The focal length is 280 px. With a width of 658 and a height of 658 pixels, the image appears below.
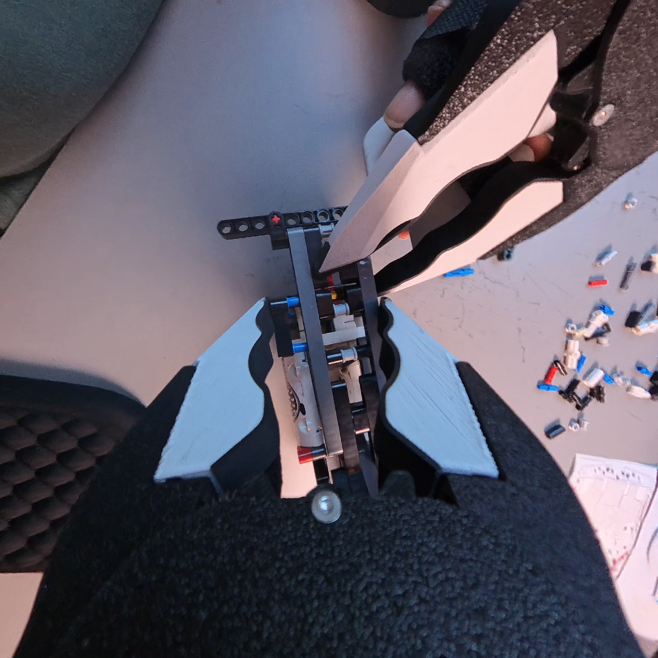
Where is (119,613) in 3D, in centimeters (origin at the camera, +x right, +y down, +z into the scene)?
(-3.0, 4.1, 4.0)

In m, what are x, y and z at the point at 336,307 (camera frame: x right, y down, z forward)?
(0.004, -0.011, 0.139)

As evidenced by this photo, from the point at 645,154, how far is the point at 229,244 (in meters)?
0.209

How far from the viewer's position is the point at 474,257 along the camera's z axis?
13.6 cm

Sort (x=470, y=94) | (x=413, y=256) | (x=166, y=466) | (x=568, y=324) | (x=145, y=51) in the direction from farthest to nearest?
(x=568, y=324) → (x=145, y=51) → (x=413, y=256) → (x=470, y=94) → (x=166, y=466)

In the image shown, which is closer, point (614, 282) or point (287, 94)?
point (287, 94)

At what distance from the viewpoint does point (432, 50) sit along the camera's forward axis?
0.097 meters

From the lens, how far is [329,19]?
0.179 metres

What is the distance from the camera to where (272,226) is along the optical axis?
13.2 cm

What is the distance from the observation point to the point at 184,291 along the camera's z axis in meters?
0.189

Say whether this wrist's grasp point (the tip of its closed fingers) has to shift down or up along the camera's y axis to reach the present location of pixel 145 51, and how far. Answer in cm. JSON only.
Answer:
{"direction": "up", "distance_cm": 15.2}

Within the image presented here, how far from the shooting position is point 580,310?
0.244 meters

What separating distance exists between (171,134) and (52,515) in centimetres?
25.4

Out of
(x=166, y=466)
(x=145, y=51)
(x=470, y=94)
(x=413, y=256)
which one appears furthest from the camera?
(x=145, y=51)

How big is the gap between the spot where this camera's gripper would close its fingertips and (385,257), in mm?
78

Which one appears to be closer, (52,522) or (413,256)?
(413,256)

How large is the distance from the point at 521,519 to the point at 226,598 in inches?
2.14

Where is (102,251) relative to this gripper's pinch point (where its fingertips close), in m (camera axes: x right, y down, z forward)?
(-0.146, -0.035, 0.025)

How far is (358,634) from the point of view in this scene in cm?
3.8

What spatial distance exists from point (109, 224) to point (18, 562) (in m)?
0.223

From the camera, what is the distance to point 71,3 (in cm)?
12.9

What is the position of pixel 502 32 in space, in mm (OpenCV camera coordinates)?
(46, -78, 72)

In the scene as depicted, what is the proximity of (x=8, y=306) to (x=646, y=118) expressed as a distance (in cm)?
32.7

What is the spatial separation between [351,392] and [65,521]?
0.205 meters

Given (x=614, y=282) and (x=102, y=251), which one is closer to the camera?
(x=102, y=251)

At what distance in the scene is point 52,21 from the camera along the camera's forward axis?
5.00 inches

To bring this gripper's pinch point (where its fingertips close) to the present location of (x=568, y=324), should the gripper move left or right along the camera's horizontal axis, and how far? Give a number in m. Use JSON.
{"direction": "right", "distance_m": 0.211}
